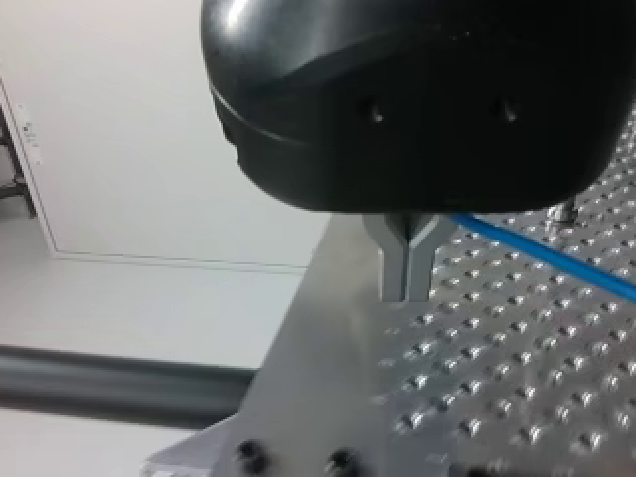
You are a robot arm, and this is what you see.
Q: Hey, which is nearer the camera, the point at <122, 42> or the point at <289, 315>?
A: The point at <289, 315>
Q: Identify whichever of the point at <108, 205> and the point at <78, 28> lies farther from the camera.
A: The point at <108, 205>
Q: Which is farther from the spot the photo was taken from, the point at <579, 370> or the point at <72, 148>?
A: The point at <72, 148>
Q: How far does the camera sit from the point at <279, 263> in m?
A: Approximately 1.55 m
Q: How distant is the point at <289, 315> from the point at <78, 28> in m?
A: Approximately 1.30 m
